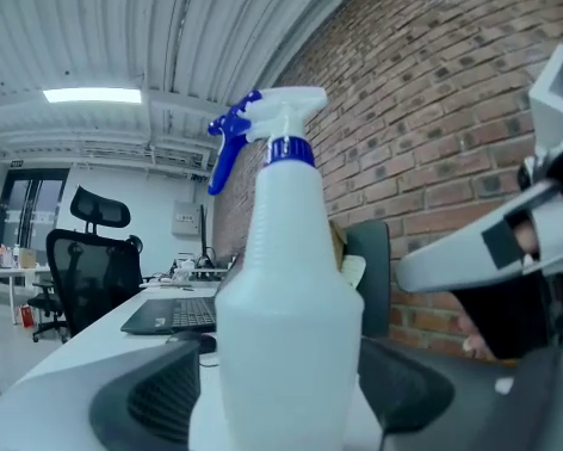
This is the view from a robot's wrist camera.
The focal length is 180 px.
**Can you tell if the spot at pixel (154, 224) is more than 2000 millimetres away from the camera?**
yes

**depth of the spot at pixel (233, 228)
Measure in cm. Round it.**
Roughly 179 centimetres.

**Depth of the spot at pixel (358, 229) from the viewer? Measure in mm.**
About 389 millimetres from the camera.

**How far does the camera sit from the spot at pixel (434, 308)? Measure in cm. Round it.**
31 centimetres from the camera.

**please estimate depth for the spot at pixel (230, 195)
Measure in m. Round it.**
The depth is 2.08 metres.

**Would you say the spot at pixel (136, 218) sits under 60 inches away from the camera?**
no

